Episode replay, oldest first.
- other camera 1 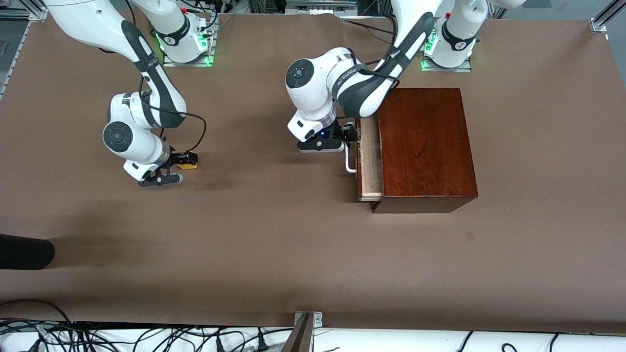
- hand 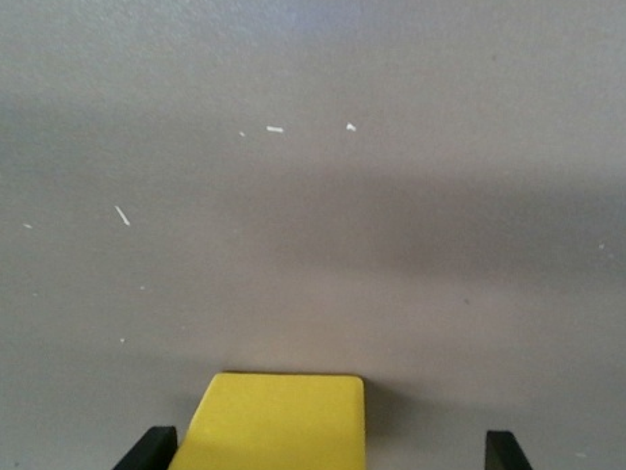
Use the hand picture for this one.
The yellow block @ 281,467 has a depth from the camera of 13 cm.
